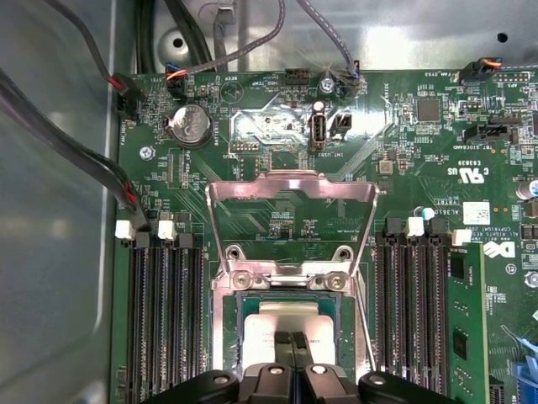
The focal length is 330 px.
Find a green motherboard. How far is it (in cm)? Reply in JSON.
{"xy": [445, 147], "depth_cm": 16.9}
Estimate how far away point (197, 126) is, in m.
0.17
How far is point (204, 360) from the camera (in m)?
0.17
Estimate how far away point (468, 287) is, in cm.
14.2
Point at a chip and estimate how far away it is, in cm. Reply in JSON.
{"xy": [429, 107], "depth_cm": 17.1}
